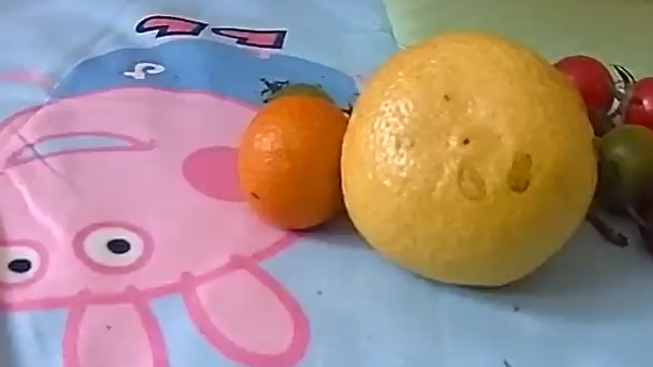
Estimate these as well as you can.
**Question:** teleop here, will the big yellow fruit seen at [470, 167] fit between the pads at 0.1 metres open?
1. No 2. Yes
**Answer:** 2.

